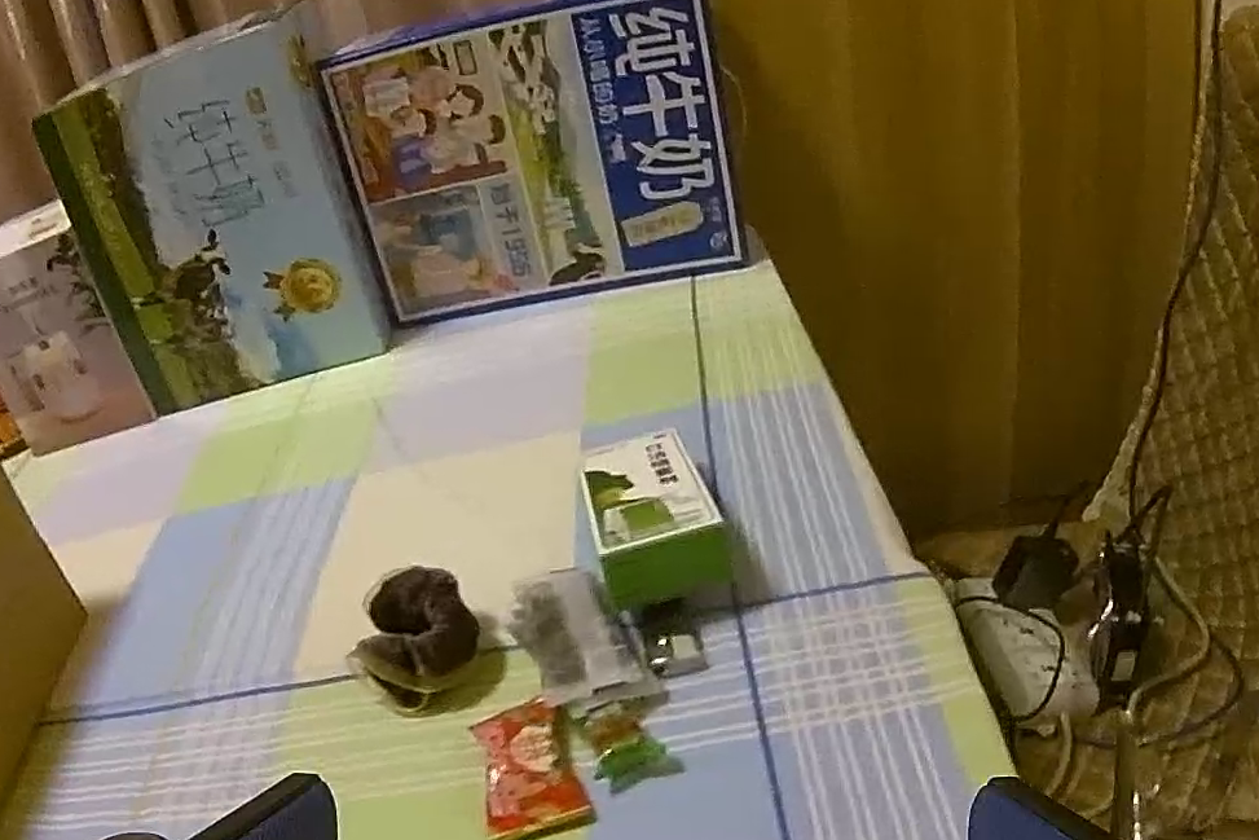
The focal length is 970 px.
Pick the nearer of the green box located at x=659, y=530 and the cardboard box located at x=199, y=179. the green box
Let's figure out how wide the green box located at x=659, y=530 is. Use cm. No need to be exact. 6 centimeters
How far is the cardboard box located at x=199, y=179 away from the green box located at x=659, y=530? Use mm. 449 millimeters
